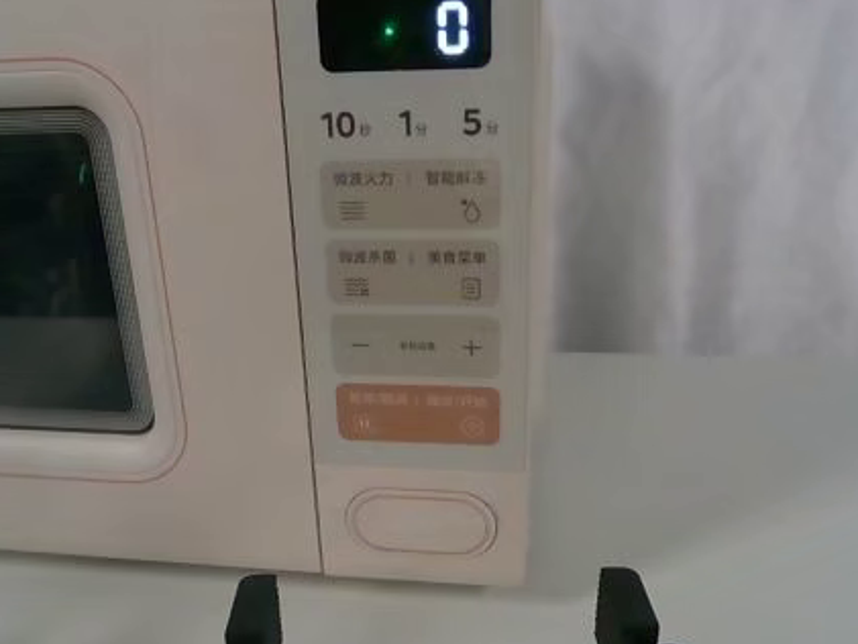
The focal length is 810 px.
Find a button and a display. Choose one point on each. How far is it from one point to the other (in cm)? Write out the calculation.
Button: at (416, 522), depth: about 30.9 cm
Display: at (435, 27), depth: about 24.1 cm
Gap across the image: about 16.5 cm
Depth gap = 30.9 - 24.1 = 6.8 cm
Distance = sqrt(gap across the image^2 + depth gap^2) = sqrt(16.5^2 + 6.8^2) = 17.8 cm
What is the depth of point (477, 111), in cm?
24.9
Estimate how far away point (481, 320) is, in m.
0.27
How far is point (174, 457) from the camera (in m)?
0.31
